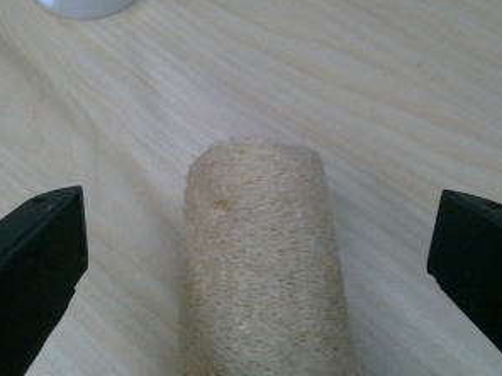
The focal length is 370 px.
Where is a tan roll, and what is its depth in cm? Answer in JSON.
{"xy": [263, 322], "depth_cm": 8.7}
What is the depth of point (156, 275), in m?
0.139
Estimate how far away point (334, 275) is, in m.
0.100
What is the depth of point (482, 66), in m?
0.185
